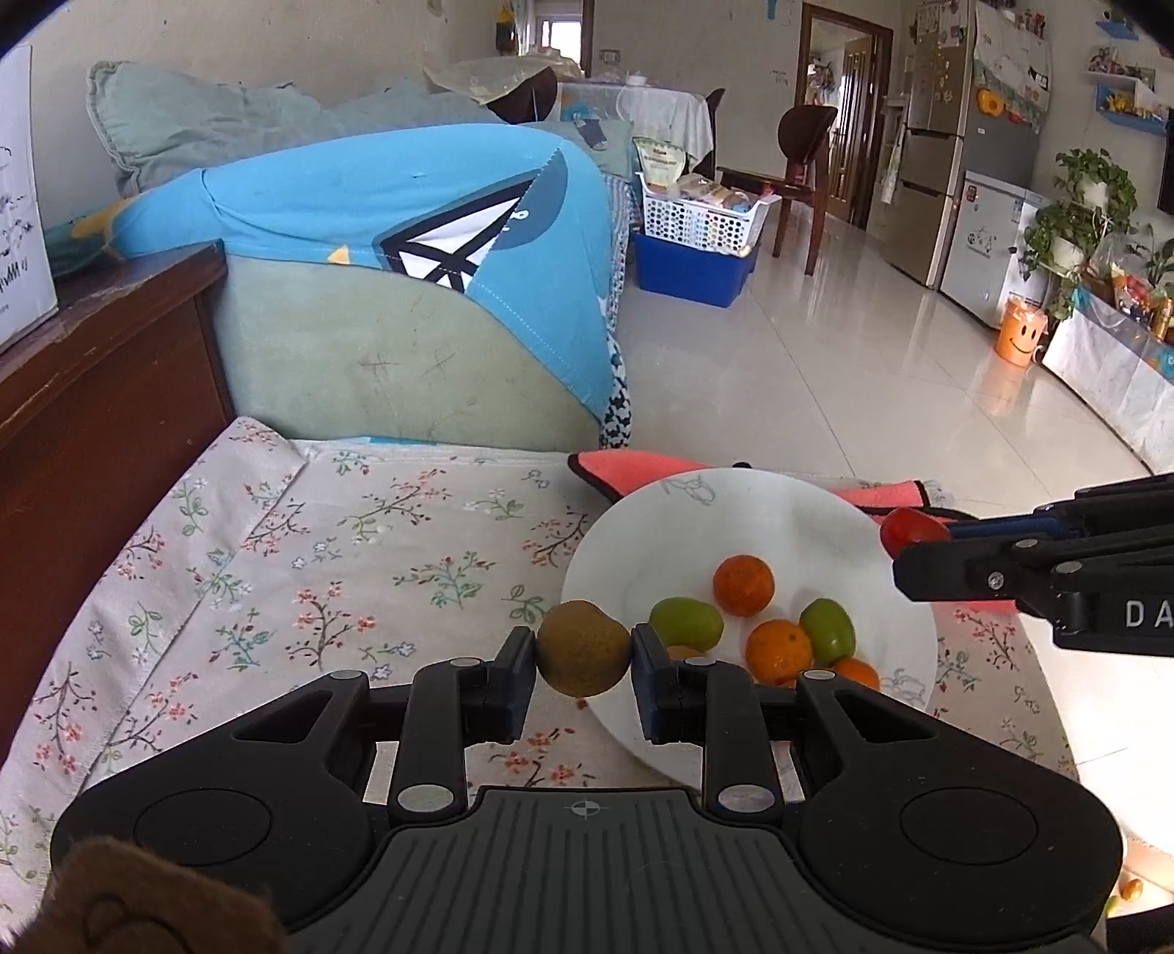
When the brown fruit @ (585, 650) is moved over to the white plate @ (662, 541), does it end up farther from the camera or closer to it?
farther
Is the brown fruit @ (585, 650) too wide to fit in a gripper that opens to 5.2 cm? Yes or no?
No
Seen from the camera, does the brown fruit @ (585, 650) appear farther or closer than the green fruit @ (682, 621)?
closer
